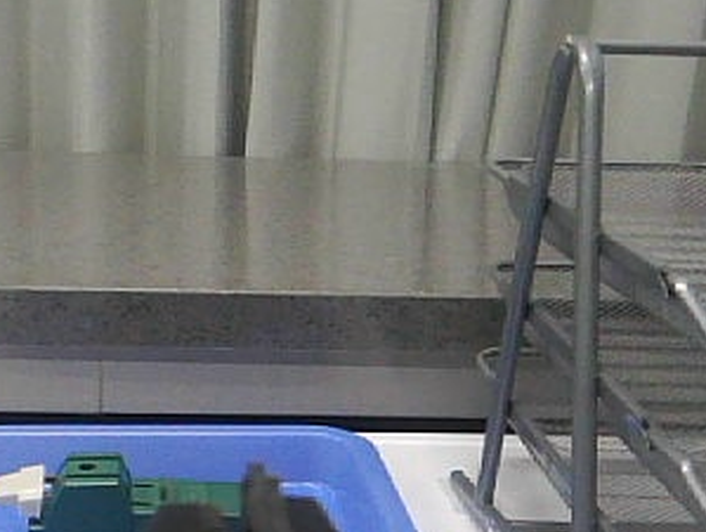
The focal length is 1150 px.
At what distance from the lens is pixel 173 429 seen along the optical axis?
67.3 cm

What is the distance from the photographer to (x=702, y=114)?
1381 millimetres

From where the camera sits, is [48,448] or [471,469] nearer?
[48,448]

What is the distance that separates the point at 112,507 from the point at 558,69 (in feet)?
0.954

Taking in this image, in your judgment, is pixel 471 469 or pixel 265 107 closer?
pixel 471 469

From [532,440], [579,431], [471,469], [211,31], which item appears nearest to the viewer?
[579,431]

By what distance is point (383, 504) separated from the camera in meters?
0.601

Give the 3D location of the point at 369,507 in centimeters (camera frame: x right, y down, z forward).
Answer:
(0.9, 12.7, 61.0)

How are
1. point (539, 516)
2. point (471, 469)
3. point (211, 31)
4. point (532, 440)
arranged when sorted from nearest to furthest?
point (532, 440) < point (539, 516) < point (471, 469) < point (211, 31)

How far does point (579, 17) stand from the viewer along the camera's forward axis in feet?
4.390

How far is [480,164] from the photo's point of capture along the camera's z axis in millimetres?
1323

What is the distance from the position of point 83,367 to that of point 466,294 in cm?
25.3

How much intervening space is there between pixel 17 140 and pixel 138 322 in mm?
632

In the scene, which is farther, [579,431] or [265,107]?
[265,107]

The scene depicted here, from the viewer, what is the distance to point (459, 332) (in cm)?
76.3

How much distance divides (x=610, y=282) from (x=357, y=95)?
2.746 ft

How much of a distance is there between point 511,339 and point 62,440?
26.1 cm

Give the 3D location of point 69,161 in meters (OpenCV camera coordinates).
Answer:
(-0.300, -0.111, 1.209)

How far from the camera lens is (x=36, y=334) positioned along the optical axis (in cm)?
72.6

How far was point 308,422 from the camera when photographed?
77.5cm

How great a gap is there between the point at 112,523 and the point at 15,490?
0.051 meters

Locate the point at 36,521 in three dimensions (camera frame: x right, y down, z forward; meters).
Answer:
(-0.154, 0.124, 0.550)

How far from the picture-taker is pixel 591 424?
48.7 centimetres
